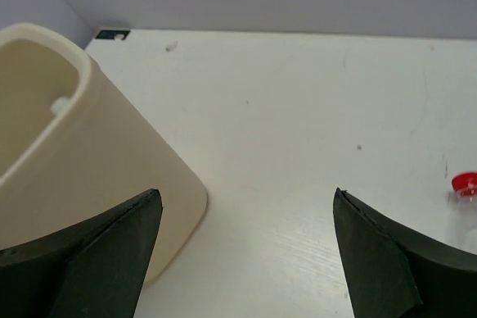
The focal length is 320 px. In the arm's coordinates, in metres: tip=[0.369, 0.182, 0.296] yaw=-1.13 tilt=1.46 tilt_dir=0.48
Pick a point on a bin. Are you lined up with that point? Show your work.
Bin: pixel (89, 158)
Going straight down, the gripper lands at: (324, 299)
Gap right in the image ~ -0.166 m
Gap up in the image ~ 0.085 m
Image right, in the arm's axes = (cos(yaw), sin(yaw)) = (cos(-1.13), sin(-1.13)) = (0.427, -0.904)
Image up, in the arm's axes = (-sin(yaw), cos(yaw)) = (0.904, 0.427)
Move = gap right * image right + gap up * image up = -0.166 * (0.427, -0.904) + 0.085 * (0.904, 0.427) = (0.006, 0.186) m
New position = tip + move = (0.369, 0.182) + (0.006, 0.186) = (0.375, 0.368) m
Distance to move = sqrt(0.006**2 + 0.186**2) = 0.186 m
Lined up (within 0.02 m)? 0.186 >= 0.02, so no
